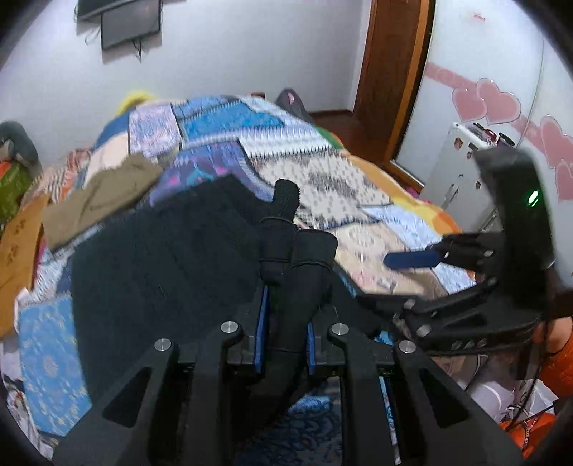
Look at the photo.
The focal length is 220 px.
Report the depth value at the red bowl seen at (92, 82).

I don't see a red bowl.

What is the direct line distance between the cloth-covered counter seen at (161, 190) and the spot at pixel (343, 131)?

I can't see the cloth-covered counter here.

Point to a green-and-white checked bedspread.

The camera can't see the green-and-white checked bedspread from here.

